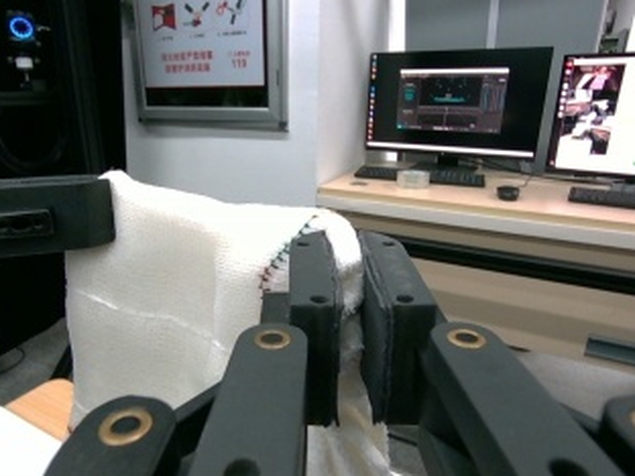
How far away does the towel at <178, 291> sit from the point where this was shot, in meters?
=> 0.151 meters.
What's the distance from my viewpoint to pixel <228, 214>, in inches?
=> 5.7 inches.
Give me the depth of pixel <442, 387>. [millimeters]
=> 66 millimeters.
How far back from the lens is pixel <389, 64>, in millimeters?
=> 1638 millimeters.
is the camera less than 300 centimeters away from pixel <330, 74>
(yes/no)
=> Yes.
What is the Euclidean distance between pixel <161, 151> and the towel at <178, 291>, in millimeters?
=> 1656 millimeters.
